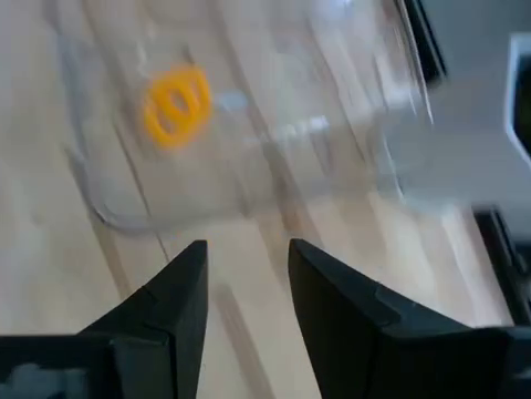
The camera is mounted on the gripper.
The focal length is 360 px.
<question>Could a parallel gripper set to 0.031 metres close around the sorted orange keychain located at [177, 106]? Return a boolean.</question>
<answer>False</answer>
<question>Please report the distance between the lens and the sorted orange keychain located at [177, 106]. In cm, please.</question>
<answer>Roughly 30.5 centimetres</answer>
